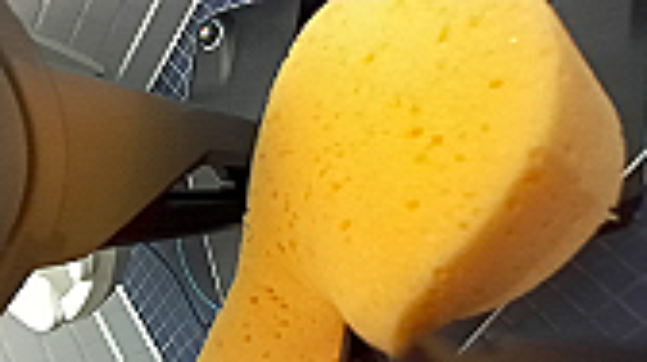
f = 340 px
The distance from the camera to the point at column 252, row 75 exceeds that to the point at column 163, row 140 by forty centimetres.
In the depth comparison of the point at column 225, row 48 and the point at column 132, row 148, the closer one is the point at column 132, row 148.
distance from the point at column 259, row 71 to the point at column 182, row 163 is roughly forty-two centimetres
